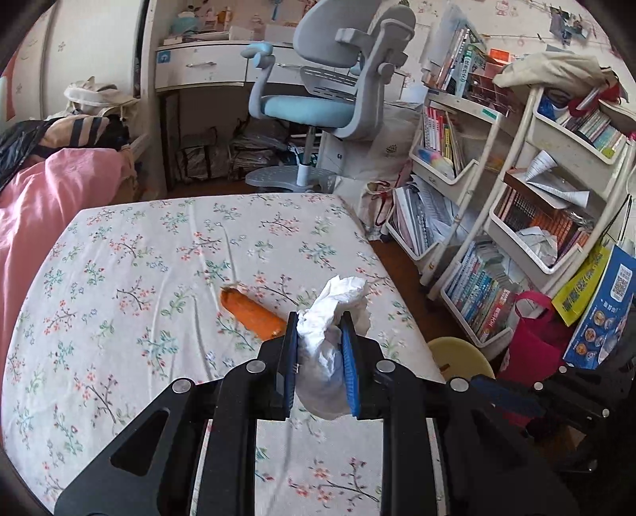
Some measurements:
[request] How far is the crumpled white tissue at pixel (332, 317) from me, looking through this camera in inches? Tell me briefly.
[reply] About 4.1 in.
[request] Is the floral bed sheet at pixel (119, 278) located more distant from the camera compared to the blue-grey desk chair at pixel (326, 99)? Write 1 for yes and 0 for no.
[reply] 0
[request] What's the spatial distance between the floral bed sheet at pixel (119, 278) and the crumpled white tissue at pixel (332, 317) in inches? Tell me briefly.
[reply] Best guess: 10.5 in.
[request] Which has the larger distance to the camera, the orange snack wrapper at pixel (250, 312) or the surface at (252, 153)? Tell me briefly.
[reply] I think the surface at (252, 153).
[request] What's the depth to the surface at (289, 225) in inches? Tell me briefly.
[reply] I'd say 13.4 in.
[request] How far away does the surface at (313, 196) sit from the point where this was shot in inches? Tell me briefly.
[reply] I'd estimate 15.8 in.
